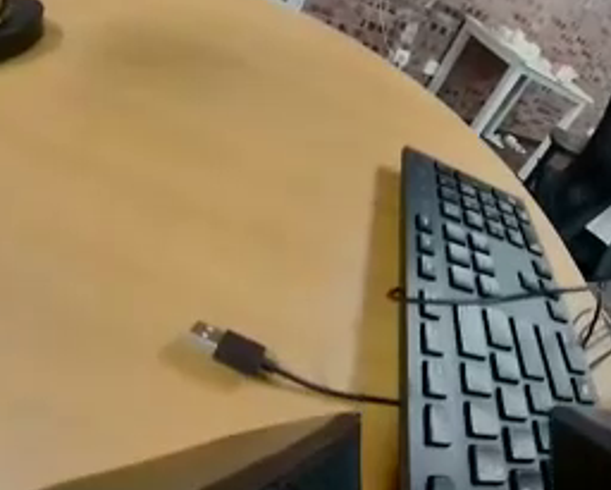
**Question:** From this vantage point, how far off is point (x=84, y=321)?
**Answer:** That's 15.2cm.

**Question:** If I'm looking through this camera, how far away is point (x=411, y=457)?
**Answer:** Looks like 13.1cm.

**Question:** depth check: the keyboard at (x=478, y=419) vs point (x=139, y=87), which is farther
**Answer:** Point (x=139, y=87) is further.

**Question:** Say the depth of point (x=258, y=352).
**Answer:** Somewhere near 15.0cm.

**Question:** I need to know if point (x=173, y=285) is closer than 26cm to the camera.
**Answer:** yes

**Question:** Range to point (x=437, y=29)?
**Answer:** It's about 186.3cm away.

